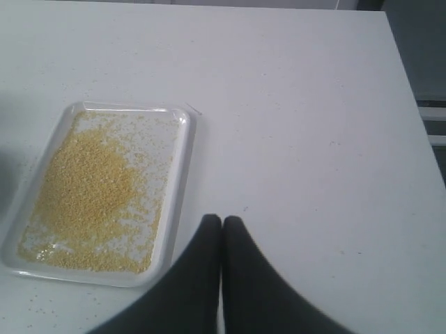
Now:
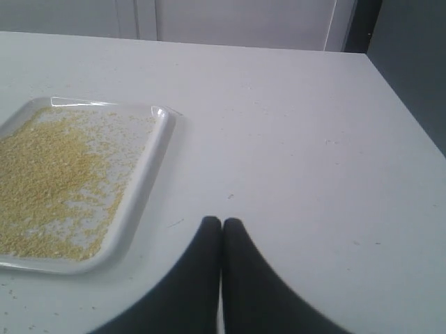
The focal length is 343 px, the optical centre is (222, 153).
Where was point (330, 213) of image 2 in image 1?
[326, 223]
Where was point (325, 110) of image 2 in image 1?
[335, 99]
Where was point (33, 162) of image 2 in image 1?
[85, 180]
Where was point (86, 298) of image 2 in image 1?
hidden
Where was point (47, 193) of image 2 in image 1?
[103, 212]
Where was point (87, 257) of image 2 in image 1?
[142, 270]
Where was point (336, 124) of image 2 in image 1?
[343, 118]
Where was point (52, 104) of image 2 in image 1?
[86, 108]
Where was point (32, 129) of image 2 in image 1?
[76, 141]
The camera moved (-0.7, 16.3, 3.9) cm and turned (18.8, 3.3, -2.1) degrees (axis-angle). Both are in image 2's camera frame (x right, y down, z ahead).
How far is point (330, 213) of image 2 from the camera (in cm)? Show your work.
In image 1: (326, 223)
Lens distortion: small
Without the rotation = (326, 223) rotated by (-18.8, -3.3, 2.1) degrees = (312, 355)
Disparity in y = 355 - 213 = 142 px
Pixels from centre = 355 - 153 = 202 px
Depth = (focal length · move down - pixels from centre · move ahead) / disparity = (343 · 16.3 - 202 · 3.9) / 142 = (5590.9 - 787.8) / 142 = 4803.1 / 142 = 33.8 cm
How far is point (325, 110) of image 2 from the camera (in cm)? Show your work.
In image 1: (335, 99)
Lens distortion: small
Without the rotation = (335, 99) rotated by (-18.8, -3.3, 2.1) degrees = (314, 216)
Disparity in y = 216 - 110 = 106 px
Pixels from centre = 216 - 153 = 63 px
Depth = (focal length · move down - pixels from centre · move ahead) / disparity = (343 · 16.3 - 63 · 3.9) / 106 = (5590.9 - 245.7) / 106 = 5345.2 / 106 = 50.4 cm
